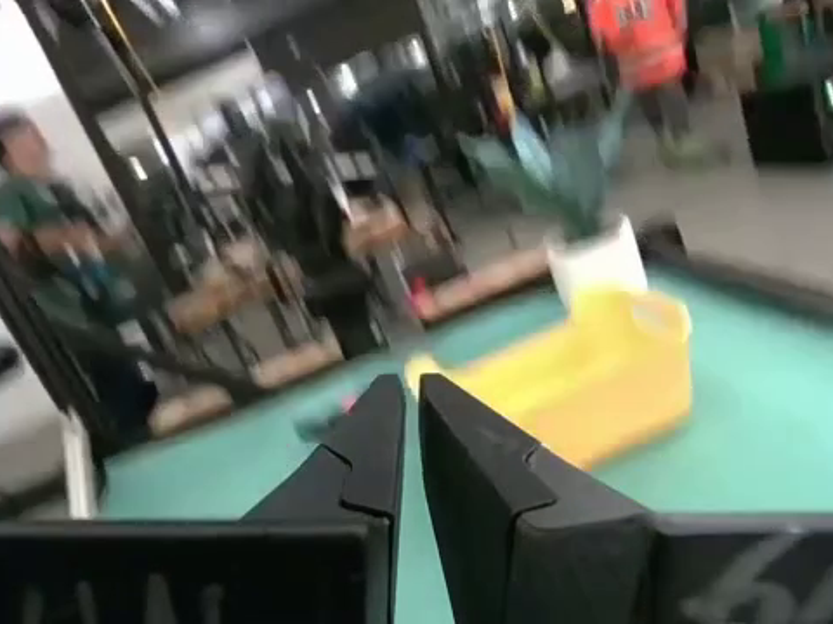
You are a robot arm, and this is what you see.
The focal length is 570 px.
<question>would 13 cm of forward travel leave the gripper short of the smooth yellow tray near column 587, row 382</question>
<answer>yes</answer>
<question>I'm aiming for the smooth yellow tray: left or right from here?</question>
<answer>That's right.</answer>
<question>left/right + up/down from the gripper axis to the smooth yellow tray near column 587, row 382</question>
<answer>Shift 13.8 cm right and 12.5 cm down.</answer>
